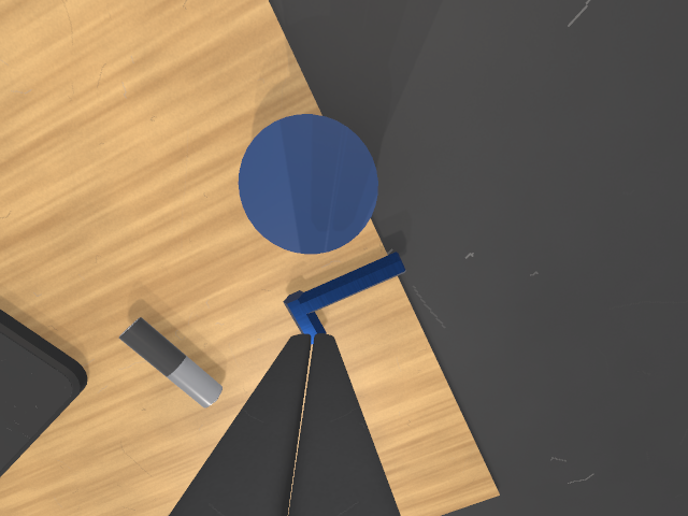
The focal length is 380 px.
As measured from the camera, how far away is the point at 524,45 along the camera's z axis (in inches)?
4.84

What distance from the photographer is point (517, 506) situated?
0.19 metres

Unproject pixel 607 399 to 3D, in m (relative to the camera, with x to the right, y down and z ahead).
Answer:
(0.118, 0.063, 0.171)

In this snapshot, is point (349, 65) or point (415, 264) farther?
point (415, 264)

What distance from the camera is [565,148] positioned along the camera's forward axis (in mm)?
134

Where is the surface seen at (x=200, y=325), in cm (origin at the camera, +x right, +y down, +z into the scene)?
(-5.7, 2.7, 15.3)

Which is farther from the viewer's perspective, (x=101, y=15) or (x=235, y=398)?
(x=235, y=398)

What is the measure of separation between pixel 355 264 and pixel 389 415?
0.241 feet

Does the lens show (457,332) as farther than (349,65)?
Yes

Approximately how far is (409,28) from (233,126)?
0.06m

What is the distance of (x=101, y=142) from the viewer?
0.422 feet

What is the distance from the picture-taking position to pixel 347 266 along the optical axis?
14.5 centimetres

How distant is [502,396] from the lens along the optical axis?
0.558ft

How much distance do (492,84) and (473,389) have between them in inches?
4.85

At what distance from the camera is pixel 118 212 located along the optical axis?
13.7 centimetres

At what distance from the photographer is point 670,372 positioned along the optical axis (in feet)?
0.55

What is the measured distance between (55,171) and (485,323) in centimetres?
16.9
